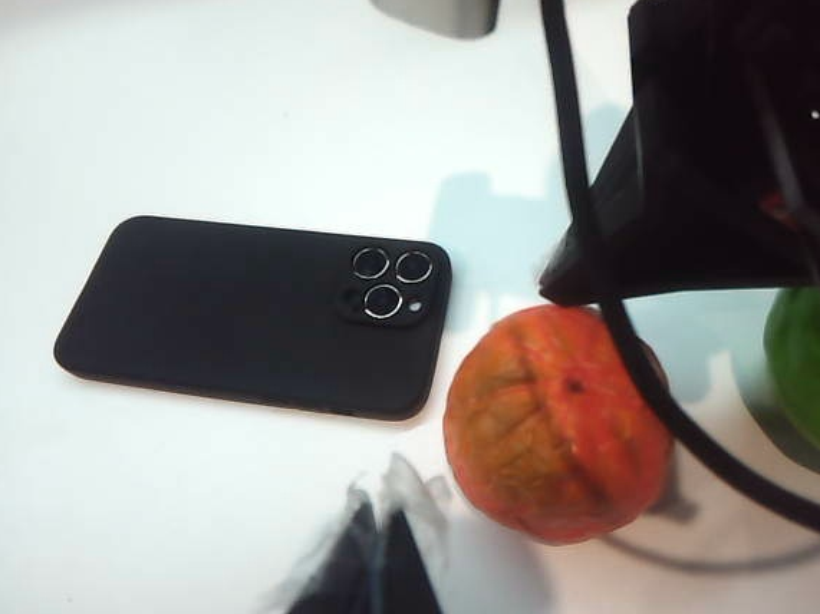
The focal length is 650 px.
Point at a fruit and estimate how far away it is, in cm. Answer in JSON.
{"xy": [559, 449], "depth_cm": 17.7}
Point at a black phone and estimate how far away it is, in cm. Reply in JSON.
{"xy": [312, 320], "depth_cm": 27.3}
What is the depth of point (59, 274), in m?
0.312
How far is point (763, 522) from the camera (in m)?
0.223
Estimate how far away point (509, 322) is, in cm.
20.2
